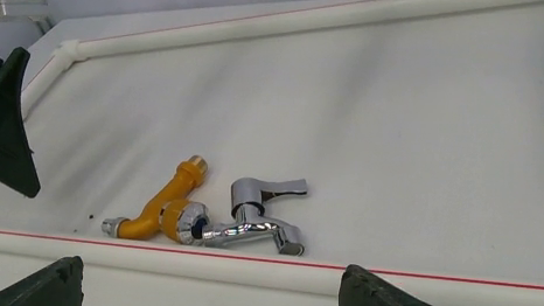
What is the current distance between the fingertips and the pipe at 537,304? Round it. 23cm
Align with the orange-yellow faucet at 164,210: left or right? left
What's the approach-axis offset to the chrome faucet at 250,194 from the fingertips? Round it. 18cm
